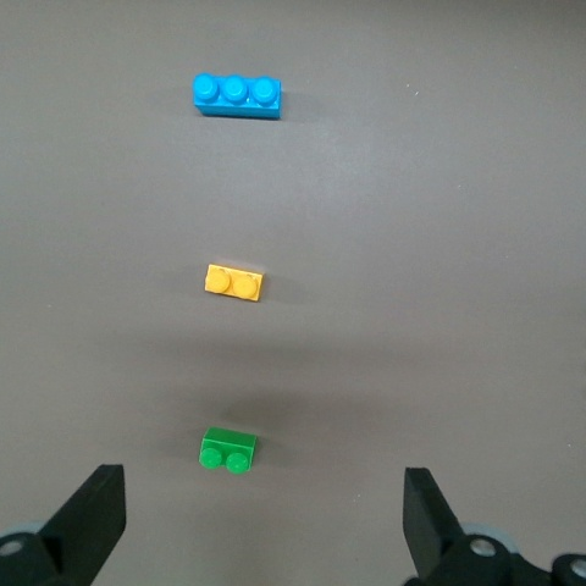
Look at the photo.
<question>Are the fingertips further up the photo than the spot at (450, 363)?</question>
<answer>No.</answer>
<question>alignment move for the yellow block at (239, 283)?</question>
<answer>Slide 5.4 centimetres to the left and 4.6 centimetres up.</answer>
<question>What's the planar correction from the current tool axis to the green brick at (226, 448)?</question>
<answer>The sideways and vertical offset from the gripper's axis to the green brick at (226, 448) is 7.5 centimetres to the left and 15.4 centimetres down.</answer>
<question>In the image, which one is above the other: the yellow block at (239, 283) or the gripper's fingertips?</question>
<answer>The yellow block at (239, 283) appears above the gripper's fingertips in the image.</answer>
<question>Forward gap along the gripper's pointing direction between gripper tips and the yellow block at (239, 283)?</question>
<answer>That'd be 37.6 centimetres.</answer>
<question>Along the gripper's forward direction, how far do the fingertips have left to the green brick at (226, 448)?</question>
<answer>Roughly 39.2 centimetres ahead of the tips.</answer>
